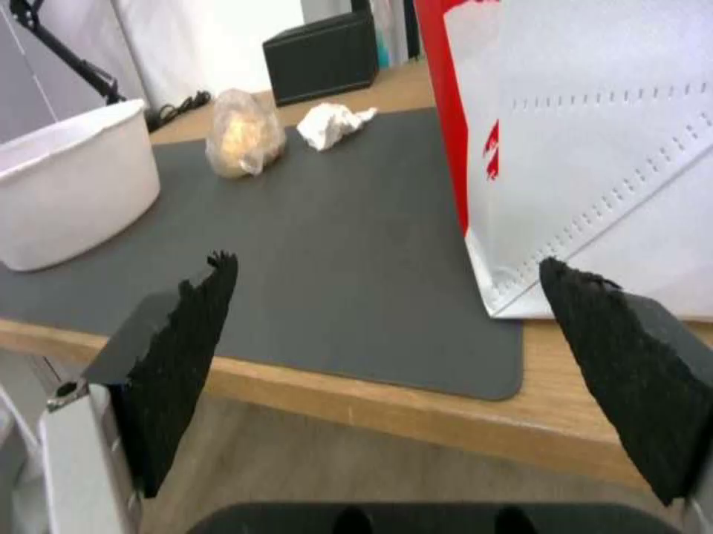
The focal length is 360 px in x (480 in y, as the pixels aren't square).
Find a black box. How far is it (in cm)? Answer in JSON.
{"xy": [320, 58], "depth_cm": 68.4}
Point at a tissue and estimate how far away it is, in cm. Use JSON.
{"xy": [327, 121], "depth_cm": 47.0}
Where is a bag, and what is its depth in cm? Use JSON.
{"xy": [575, 102], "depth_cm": 15.8}
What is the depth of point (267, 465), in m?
1.080
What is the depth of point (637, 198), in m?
0.164
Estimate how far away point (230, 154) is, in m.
0.474
